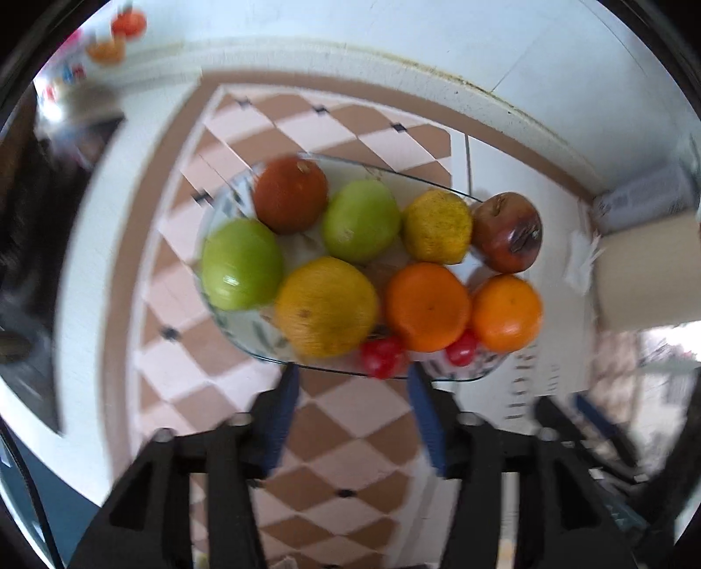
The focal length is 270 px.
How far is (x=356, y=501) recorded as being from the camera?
0.195 meters

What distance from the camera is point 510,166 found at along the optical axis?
0.863ft

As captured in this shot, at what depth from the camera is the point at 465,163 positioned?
0.249m

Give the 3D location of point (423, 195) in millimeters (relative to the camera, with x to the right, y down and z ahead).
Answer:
(51, -72, 176)

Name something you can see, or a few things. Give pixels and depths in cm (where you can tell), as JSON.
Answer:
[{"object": "brown-red fruit", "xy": [291, 195], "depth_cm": 15.3}, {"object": "glass plate", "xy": [228, 197]}, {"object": "beige box", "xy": [648, 272]}, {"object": "bruised dark apple", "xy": [508, 232], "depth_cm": 16.2}]

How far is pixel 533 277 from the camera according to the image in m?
0.250

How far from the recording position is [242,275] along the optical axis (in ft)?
0.477

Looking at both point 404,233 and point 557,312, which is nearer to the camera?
point 404,233

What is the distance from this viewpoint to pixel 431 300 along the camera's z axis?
165 millimetres

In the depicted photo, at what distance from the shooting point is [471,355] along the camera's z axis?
0.188m

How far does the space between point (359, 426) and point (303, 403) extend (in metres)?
0.050

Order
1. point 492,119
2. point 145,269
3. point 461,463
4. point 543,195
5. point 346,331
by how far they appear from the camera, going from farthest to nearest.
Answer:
point 543,195, point 492,119, point 145,269, point 346,331, point 461,463

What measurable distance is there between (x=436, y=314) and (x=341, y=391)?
0.321ft

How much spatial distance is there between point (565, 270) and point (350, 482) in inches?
13.60

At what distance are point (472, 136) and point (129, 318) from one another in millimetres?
410

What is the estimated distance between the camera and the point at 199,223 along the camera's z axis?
0.198m

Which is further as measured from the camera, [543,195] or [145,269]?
[543,195]

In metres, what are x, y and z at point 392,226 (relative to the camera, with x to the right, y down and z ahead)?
(0.027, -0.047, 0.174)
